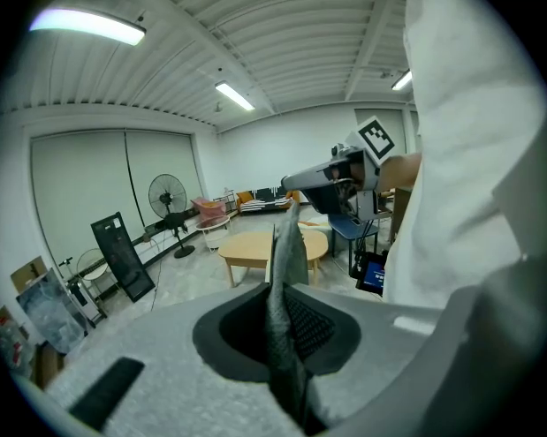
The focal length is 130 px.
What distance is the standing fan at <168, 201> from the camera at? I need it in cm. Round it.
193 centimetres
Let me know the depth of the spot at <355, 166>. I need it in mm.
185 millimetres
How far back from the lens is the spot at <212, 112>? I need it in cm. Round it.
270 centimetres
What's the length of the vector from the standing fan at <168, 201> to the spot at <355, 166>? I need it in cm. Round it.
261 centimetres
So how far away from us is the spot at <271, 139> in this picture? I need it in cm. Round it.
348 centimetres
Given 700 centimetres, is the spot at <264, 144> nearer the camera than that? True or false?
true
